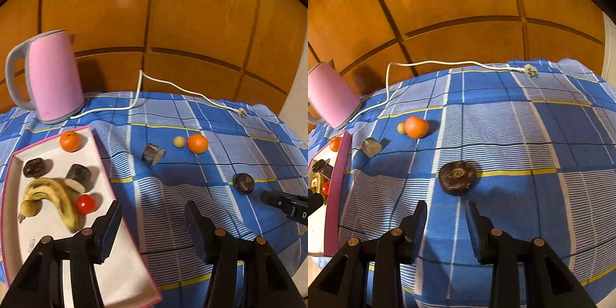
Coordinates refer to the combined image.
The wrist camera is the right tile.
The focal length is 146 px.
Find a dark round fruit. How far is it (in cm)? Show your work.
Pixel: (458, 178)
Opposite edges: (438, 180), (477, 176)
Span in the image = √((477 − 438)² + (180 − 176)²) = 39 px
Physical span ≈ 4.6 cm
Depth = focal length × physical span / span in the image = 146 × 4.6 / 39 = 17.2 cm
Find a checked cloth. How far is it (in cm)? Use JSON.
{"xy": [496, 123], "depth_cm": 21.9}
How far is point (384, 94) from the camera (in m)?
0.40
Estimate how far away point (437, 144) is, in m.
0.23
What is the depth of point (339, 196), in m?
0.21
